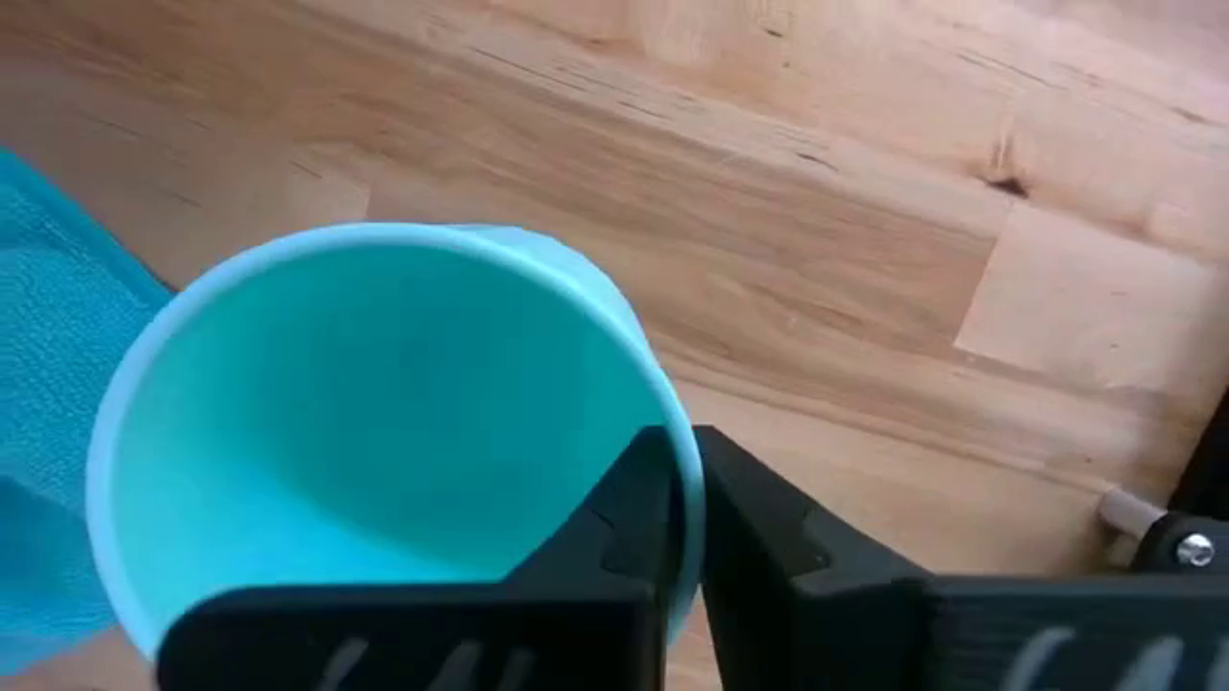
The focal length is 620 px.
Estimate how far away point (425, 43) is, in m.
0.164
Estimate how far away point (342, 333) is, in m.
0.120
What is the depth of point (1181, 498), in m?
0.203
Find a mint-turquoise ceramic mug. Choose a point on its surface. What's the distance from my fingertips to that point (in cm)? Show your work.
Where the fingertips would meet: at (686, 452), depth ≈ 10.9 cm
Mint-turquoise ceramic mug: at (386, 392), depth ≈ 13.2 cm
Ahead = object depth - fingertip depth = 13.2 - 10.9 = 2.3 cm
Right of the fingertips ≈ -6.1 cm
Down from the fingertips ≈ -0.9 cm
Straight-line distance = √(ahead² + right² + down²) = √(2.3² + (-6.1)² + (-0.9)²) = 6.6 cm
